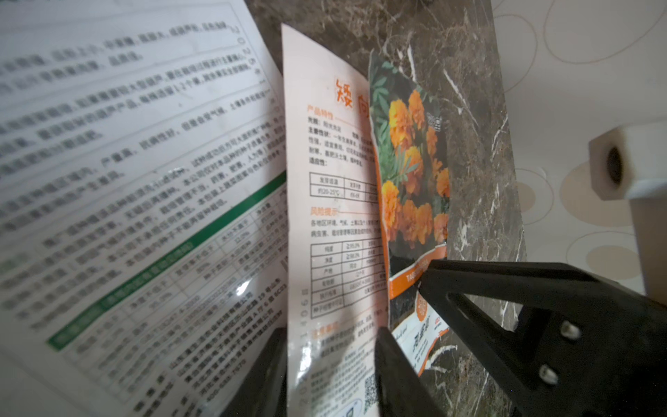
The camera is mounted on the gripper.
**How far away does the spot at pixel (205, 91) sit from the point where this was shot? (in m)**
Roughly 0.080 m.

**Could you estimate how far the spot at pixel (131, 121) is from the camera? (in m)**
Roughly 0.068 m.

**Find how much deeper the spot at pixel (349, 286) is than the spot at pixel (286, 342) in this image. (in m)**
Roughly 0.026 m.

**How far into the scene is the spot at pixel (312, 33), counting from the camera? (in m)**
Roughly 0.117 m.

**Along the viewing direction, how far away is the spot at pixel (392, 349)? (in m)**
Roughly 0.079 m.

